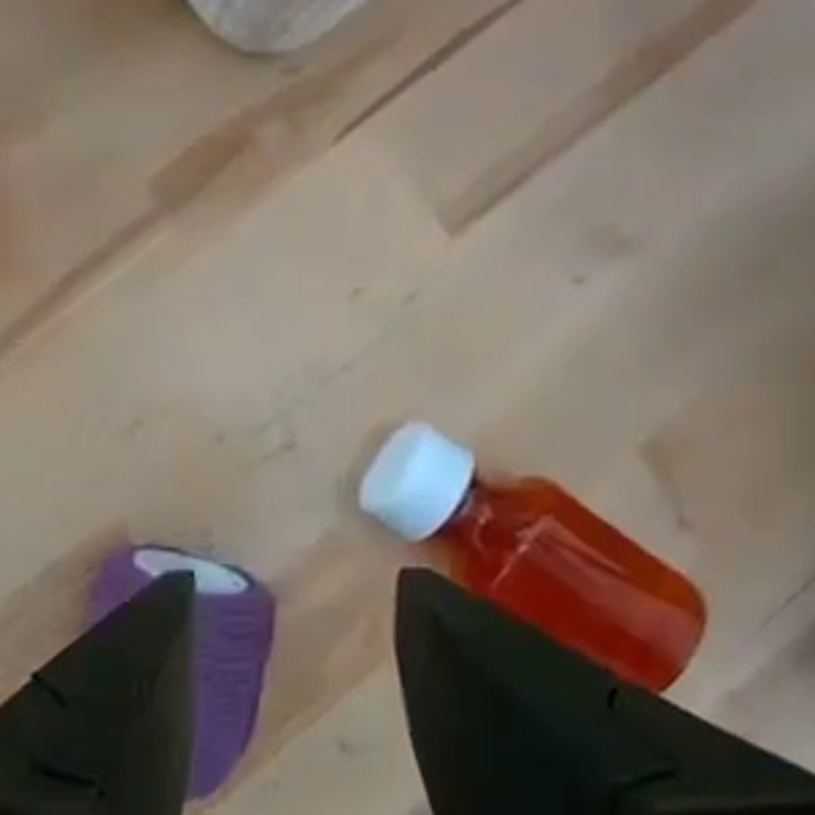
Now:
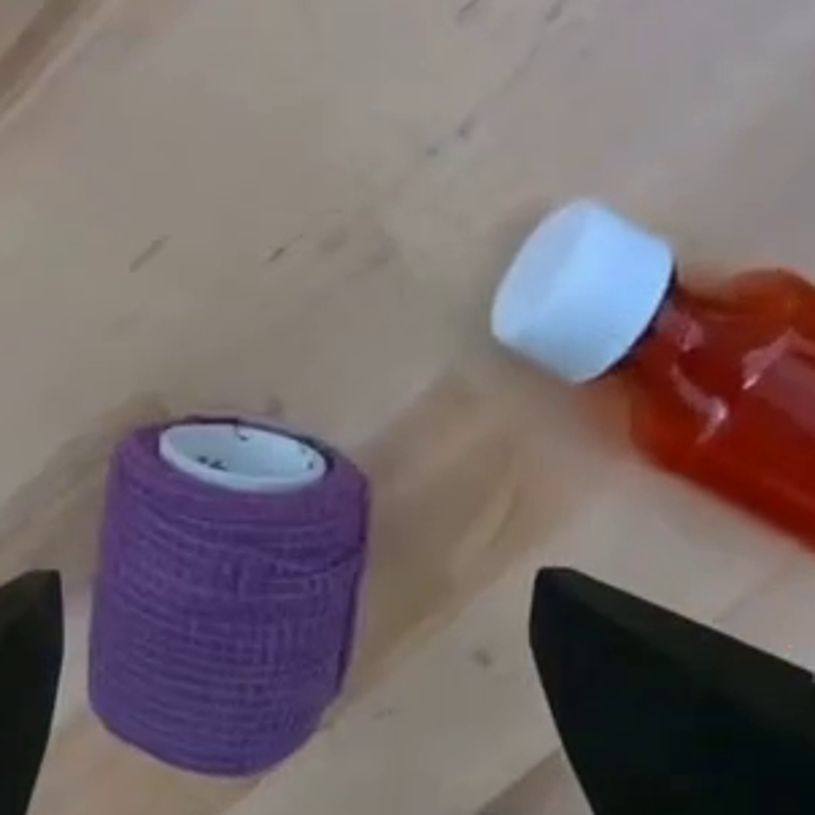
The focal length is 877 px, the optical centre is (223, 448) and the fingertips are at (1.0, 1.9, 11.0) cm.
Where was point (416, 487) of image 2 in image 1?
[306, 609]
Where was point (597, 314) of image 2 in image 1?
[428, 497]
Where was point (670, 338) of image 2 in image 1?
[472, 515]
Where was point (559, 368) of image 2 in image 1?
[404, 531]
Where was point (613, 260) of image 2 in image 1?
[437, 462]
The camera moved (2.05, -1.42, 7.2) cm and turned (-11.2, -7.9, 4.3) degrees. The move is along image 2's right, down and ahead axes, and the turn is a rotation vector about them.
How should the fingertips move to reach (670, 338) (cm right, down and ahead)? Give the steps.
Match in image 1: (472, 515)
Lens distortion: small
With the camera's turn undone = (472, 515) rotated by (11.2, 7.9, -4.3) degrees = (609, 317)
Shift in x = 609 − 670 = -61 px
Pixels from centre = 609 − 223 = 386 px
Depth = (focal length × move right − pixels from centre × move ahead) ÷ shift = (877 × 2.05 − 386 × 7.2) ÷ (-61) = (1797.85 − 2779.2) ÷ (-61) = -981.35 ÷ (-61) = 16.1 cm
Right of the camera = (x − centre x) × depth ÷ focal length = (670 − 223) × 16.1 ÷ 877 = 8.2 cm
Down from the camera = (y − centre y) × depth ÷ focal length = (338 − 448) × 16.1 ÷ 877 = -2.0 cm
Offset = (right, down, depth) − fingertips = (8.2, -2.0, 16.1) − (1.0, 1.9, 11.0) = (7.2, -3.9, 5.1) cm
Between the fingers? no
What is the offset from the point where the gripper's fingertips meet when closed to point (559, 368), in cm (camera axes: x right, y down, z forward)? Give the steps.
Match in image 1: (404, 531)
Lens distortion: small
With the camera's turn undone = (404, 531) rotated by (11.2, 7.9, -4.3) degrees = (535, 340)
Shift in y = 340 − 368 = -28 px
Pixels from centre = 340 − 448 = -108 px
Depth = (focal length × move down − pixels from centre × move ahead) ÷ shift = (877 × (-1.42) − (-108) × 7.2) ÷ (-28) = (-1245.34 − (-777.6)) ÷ (-28) = -467.74 ÷ (-28) = 16.7 cm
Right of the camera = (x − centre x) × depth ÷ focal length = (559 − 223) × 16.7 ÷ 877 = 6.4 cm
Down from the camera = (y − centre y) × depth ÷ focal length = (368 − 448) × 16.7 ÷ 877 = -1.5 cm
Offset = (right, down, depth) − fingertips = (6.4, -1.5, 16.7) − (1.0, 1.9, 11.0) = (5.4, -3.4, 5.7) cm
Between the fingers? no
